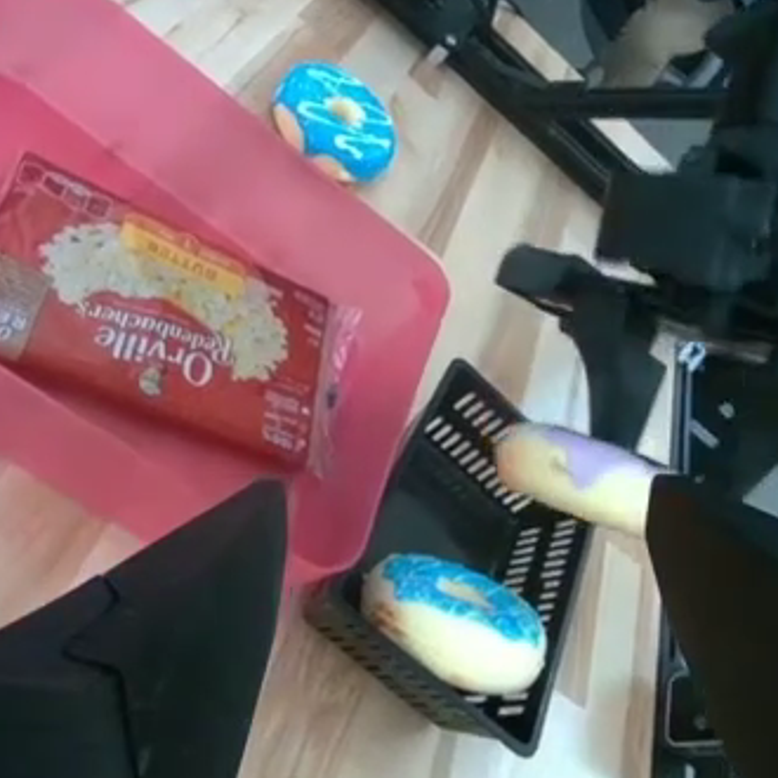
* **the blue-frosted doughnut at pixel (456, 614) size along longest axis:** 3.2 inches
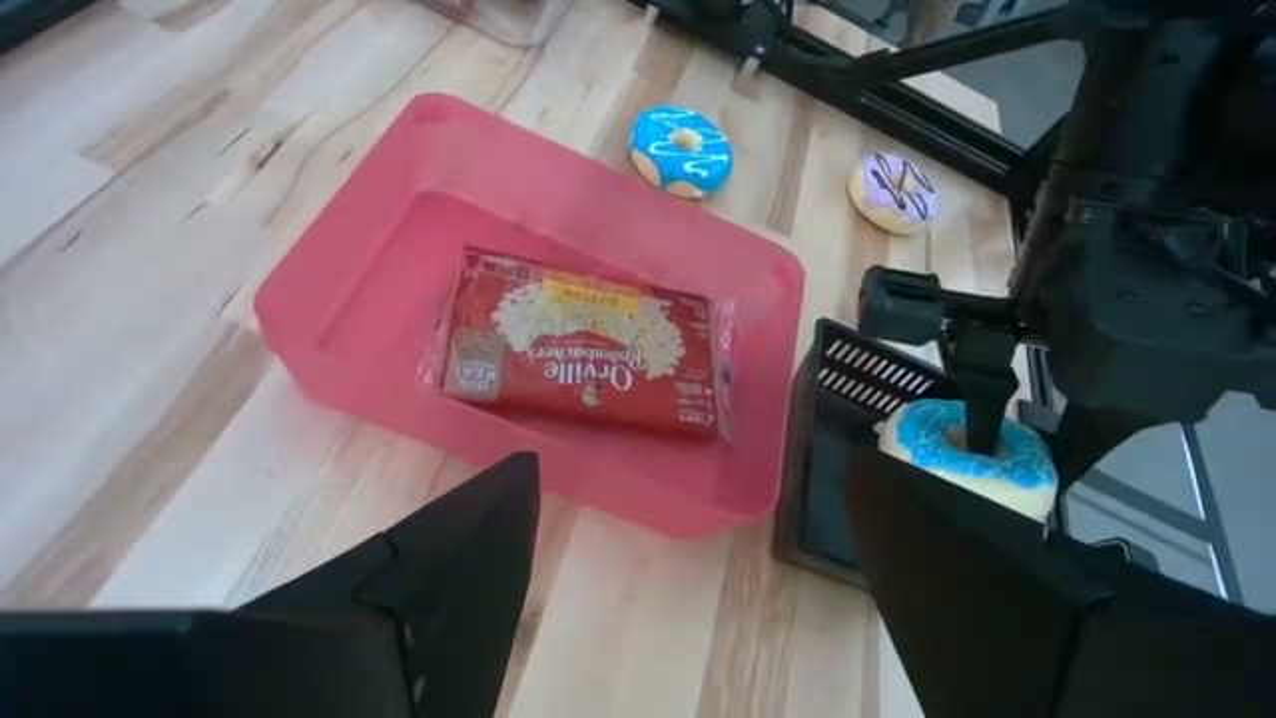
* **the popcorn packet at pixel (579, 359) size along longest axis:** 6.4 inches
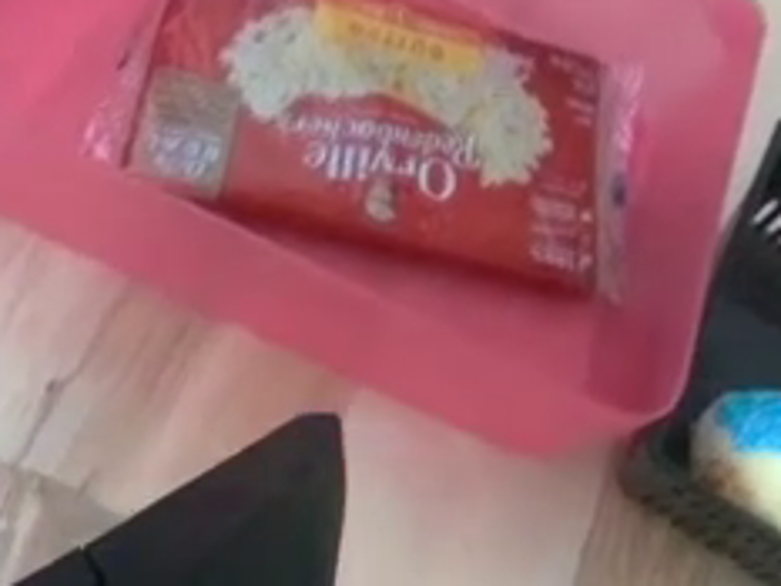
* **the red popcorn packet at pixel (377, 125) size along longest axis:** 6.7 inches
